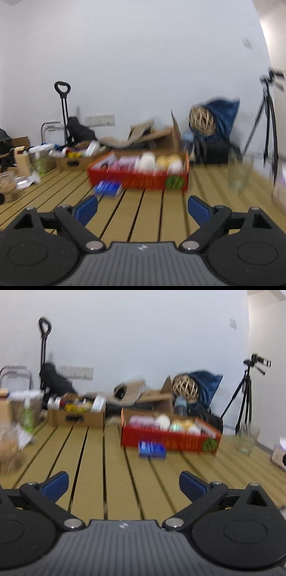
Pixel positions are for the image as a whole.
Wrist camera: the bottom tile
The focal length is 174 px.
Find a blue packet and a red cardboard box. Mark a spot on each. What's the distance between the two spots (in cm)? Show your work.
Blue packet: pixel (152, 448), depth ≈ 46.9 cm
Red cardboard box: pixel (169, 440), depth ≈ 50.6 cm
Difference in the image plane ≈ 6.3 cm
Depth difference = 50.6 - 46.9 = 3.7 cm
Distance = √(difference in the image plane² + depth difference²) = √(6.3² + 3.7²) = 7.3 cm
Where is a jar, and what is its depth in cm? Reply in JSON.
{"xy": [2, 450], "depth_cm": 29.1}
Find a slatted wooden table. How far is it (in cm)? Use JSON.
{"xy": [103, 459], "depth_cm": 44.1}
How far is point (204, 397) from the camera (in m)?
1.092
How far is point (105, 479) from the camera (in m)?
0.358
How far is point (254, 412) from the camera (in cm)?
199.6
